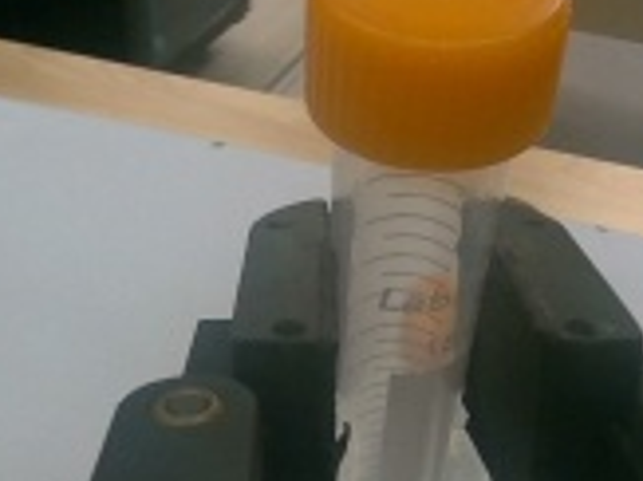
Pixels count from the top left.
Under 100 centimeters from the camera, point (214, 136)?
Yes
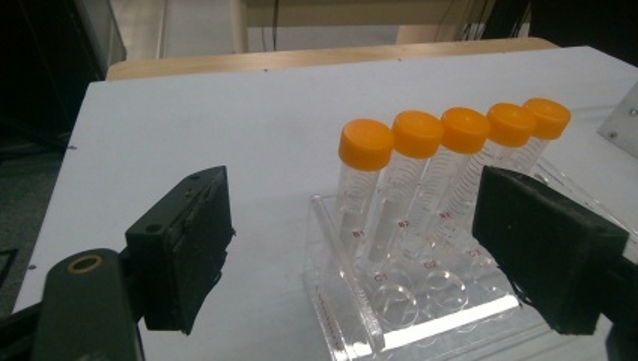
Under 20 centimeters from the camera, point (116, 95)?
No
